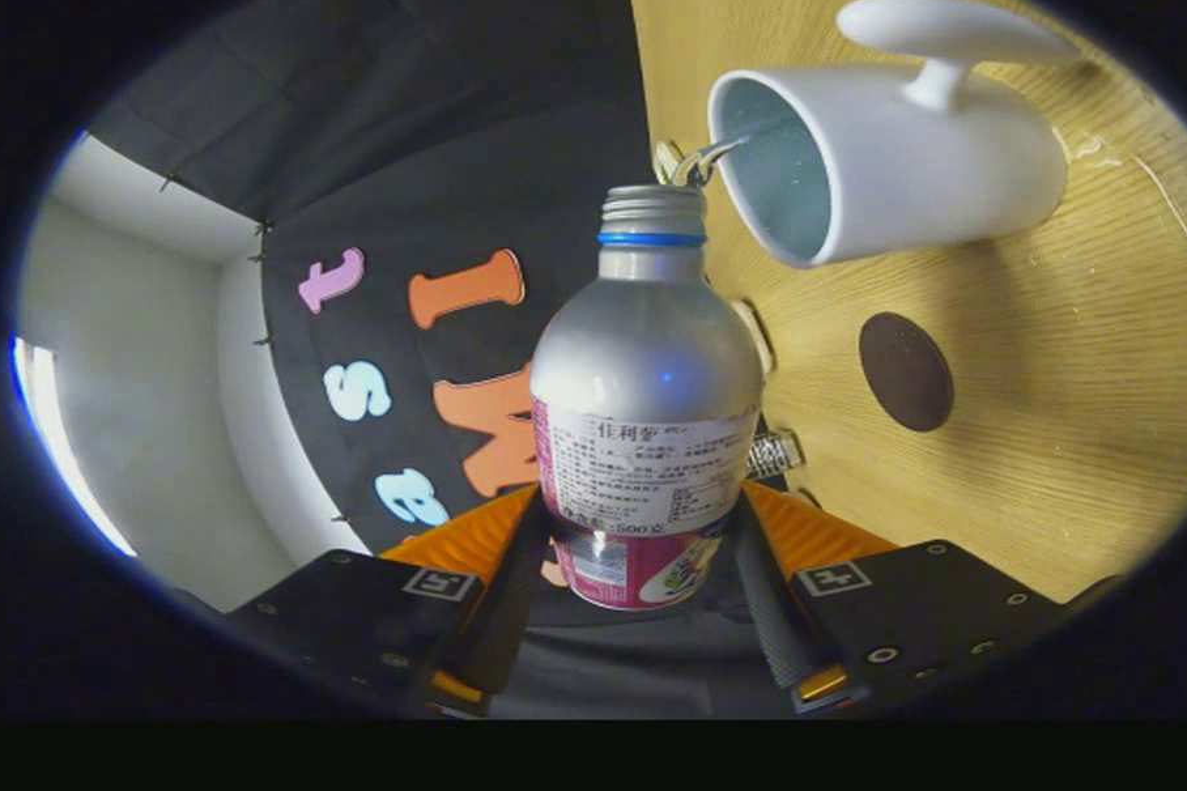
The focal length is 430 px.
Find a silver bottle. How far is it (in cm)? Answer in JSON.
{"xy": [645, 364], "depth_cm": 9.1}
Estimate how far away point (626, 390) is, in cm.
9.1
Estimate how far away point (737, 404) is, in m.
0.098
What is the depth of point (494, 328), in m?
0.889
